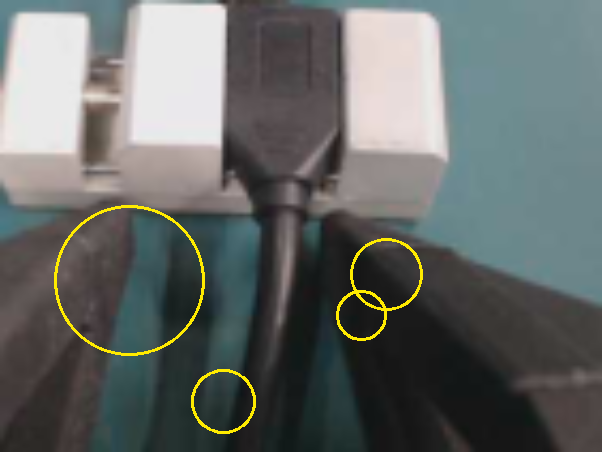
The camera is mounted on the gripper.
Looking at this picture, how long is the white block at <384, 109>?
Approx. 2.9 cm.
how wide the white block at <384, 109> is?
Approx. 1.3 cm.
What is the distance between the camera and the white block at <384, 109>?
Approx. 14.6 cm.
